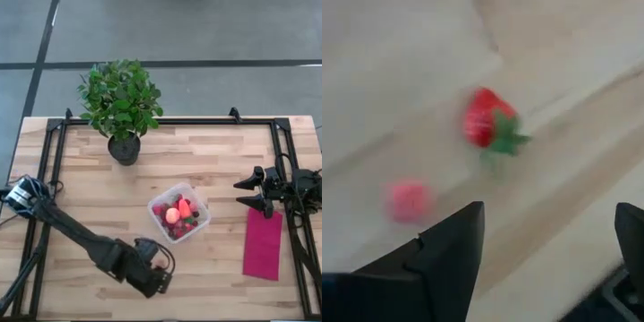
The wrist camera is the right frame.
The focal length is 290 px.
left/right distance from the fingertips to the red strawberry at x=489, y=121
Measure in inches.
Approximately 1.3in to the left.

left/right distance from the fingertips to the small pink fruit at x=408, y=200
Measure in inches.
Approximately 3.3in to the left.

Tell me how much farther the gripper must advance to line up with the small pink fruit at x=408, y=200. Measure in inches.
2.7in more.

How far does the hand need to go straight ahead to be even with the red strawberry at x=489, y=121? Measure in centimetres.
Roughly 9.6cm ahead of the tips.

